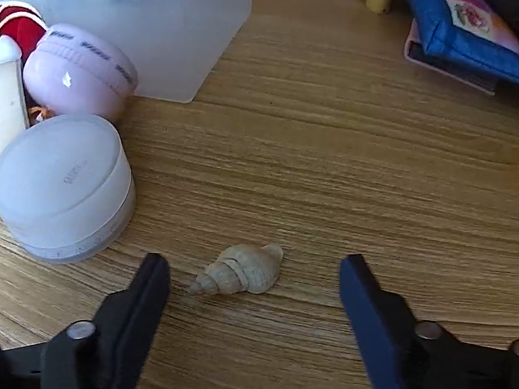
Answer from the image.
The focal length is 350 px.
To place the round frosted white container at column 62, row 187 at the small beige spiral seashell, the robot would have to move it horizontally to the right in the image.
the depth move for the round frosted white container at column 62, row 187 to reach the blue zip pouch, relative to the camera, is farther
In the frame, the small beige spiral seashell relative to the pink round case at column 79, row 73 is on the right.
The horizontal direction the round frosted white container at column 62, row 187 must move in the image to reach the blue zip pouch is right.
toward the small beige spiral seashell, the camera-relative depth direction for the blue zip pouch: closer
Vertical direction of the round frosted white container at column 62, row 187 from the small beige spiral seashell in the frame: up
For the round frosted white container at column 62, row 187 versus the blue zip pouch in the camera frame, the vertical direction is down.
